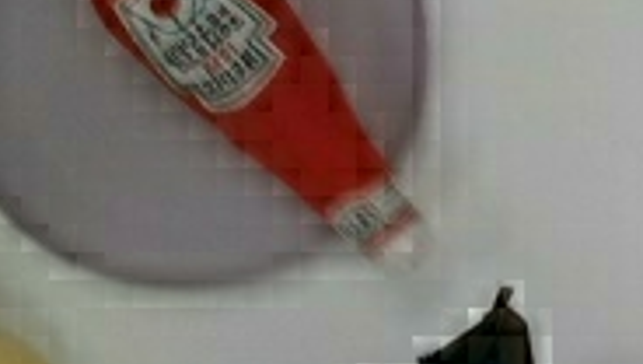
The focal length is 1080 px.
Where along the depth axis is the spot at pixel (x=85, y=348), counting from the camera?
1: 57.2 cm
2: 5.5 cm
3: 12.1 cm
4: 26.3 cm
1: 57.2 cm
Where along the depth axis is the spot at pixel (x=424, y=239), counting from the camera?
1: 89.8 cm
2: 54.8 cm
2: 54.8 cm
Where along the depth axis is the spot at pixel (x=595, y=106), counting from the camera?
1: 53.5 cm
2: 6.1 cm
3: 12.5 cm
4: 25.9 cm
1: 53.5 cm
Where along the depth axis is the spot at pixel (x=581, y=309), counting from the camera?
1: 143.6 cm
2: 54.0 cm
3: 88.1 cm
2: 54.0 cm
Where along the depth axis is the spot at pixel (x=131, y=148), counting from the camera?
1: 151.9 cm
2: 56.1 cm
3: 92.3 cm
2: 56.1 cm
Where along the depth axis is the spot at pixel (x=106, y=54), counting from the camera?
1: 55.7 cm
2: 10.8 cm
3: 18.6 cm
4: 32.2 cm
1: 55.7 cm
depth of the spot at pixel (x=490, y=267)
1: 54.5 cm
2: 24.8 cm
3: 5.2 cm
4: 11.3 cm
1: 54.5 cm
